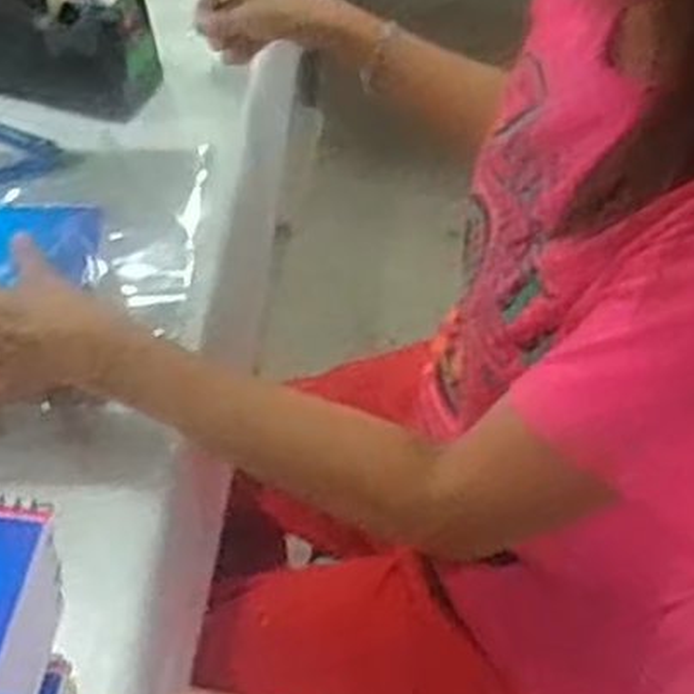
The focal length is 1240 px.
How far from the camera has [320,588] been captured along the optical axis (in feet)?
3.053

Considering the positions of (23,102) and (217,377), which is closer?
(217,377)

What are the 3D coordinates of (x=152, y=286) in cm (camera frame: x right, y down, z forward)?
(-13.7, -4.3, 87.1)

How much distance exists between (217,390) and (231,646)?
12.15 inches

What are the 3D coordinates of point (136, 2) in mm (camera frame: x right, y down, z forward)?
(-171, -279, 990)

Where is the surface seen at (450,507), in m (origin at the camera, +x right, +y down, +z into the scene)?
(0.055, 0.086, 0.672)

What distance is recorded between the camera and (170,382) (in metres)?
0.696

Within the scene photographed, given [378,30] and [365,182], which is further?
[365,182]

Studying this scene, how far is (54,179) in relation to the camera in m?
0.952

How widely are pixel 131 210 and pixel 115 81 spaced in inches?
6.06

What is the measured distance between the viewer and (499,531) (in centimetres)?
67.5

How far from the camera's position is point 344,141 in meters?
1.931

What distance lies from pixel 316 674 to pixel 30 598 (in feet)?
1.588

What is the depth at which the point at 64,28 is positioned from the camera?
3.271 feet

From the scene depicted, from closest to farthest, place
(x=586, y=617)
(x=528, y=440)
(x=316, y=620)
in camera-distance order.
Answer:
(x=528, y=440) → (x=586, y=617) → (x=316, y=620)

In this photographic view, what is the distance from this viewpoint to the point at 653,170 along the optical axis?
550 millimetres

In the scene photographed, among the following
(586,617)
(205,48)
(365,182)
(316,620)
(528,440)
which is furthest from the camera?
(365,182)

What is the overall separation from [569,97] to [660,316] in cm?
17.9

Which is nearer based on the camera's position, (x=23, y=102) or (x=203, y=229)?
(x=203, y=229)

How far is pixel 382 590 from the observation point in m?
0.906

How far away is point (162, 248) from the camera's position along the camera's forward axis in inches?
34.78

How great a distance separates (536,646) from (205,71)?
1.755 ft

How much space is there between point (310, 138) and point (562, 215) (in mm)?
1387
